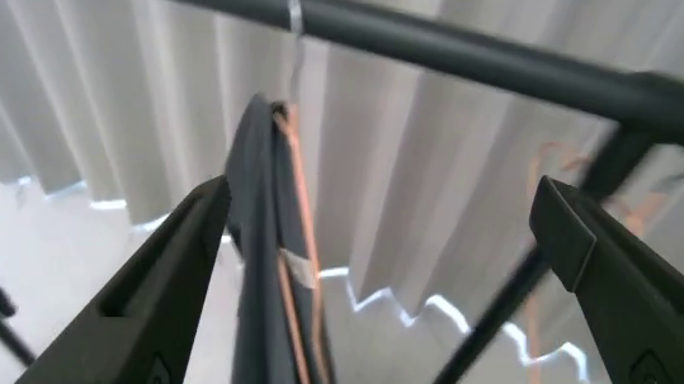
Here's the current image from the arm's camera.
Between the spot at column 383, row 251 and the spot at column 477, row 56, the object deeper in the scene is the spot at column 383, row 251.
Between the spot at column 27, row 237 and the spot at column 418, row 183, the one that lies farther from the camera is the spot at column 27, row 237.
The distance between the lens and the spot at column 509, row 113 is 807 mm.
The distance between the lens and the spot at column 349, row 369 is 1171 mm.
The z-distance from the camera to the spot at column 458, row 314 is 1314 mm.
